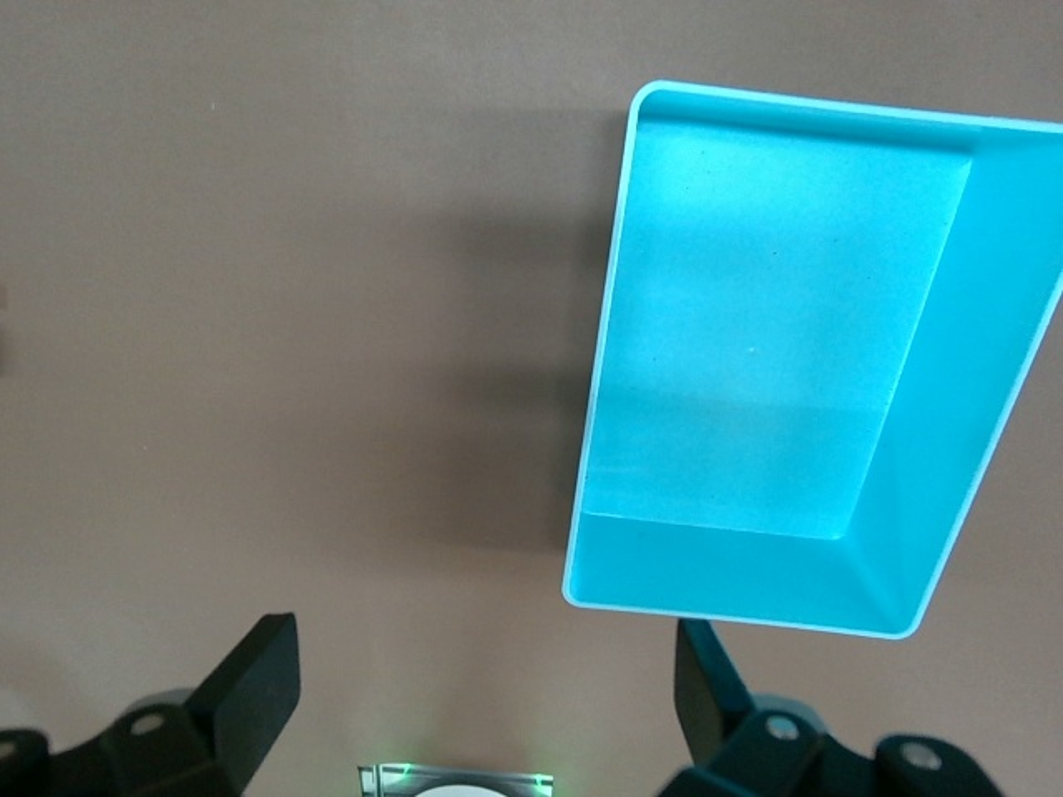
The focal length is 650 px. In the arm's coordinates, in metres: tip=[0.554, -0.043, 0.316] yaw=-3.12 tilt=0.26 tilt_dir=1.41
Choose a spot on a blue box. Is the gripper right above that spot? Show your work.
Blue box: pixel (832, 283)
Where the gripper would land: (536, 323)
Gap right in the picture ≈ 0.207 m
Gap up in the picture ≈ 0.030 m
Picture right, in the arm's axes = (cos(yaw), sin(yaw)) = (cos(-3.12), sin(-3.12)) = (-1.000, -0.022)
Picture up, in the arm's axes = (-sin(yaw), cos(yaw)) = (0.022, -1.000)
Move = gap right · picture right + gap up · picture up = 0.207 · (-1.000, -0.022) + 0.030 · (0.022, -1.000) = (-0.206, -0.035) m
Target = tip + move = (0.554, -0.043) + (-0.206, -0.035) = (0.348, -0.078) m
Distance to move = √((-0.206)² + (-0.035)²) = 0.209 m
Lined up (within 0.02 m)? 0.209 ≥ 0.02, so no
